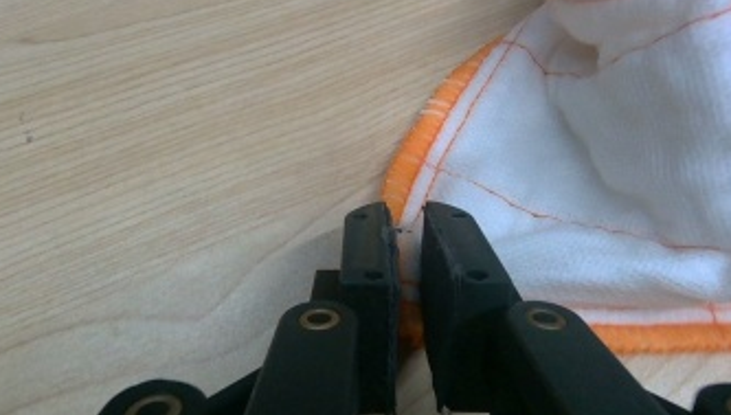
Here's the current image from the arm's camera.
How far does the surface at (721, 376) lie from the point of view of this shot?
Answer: The surface at (721, 376) is at a depth of 88 mm.
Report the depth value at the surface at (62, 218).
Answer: The camera sees the surface at (62, 218) at a depth of 118 mm.
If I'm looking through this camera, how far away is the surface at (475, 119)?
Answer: Relative to the camera, the surface at (475, 119) sits at a depth of 121 mm.
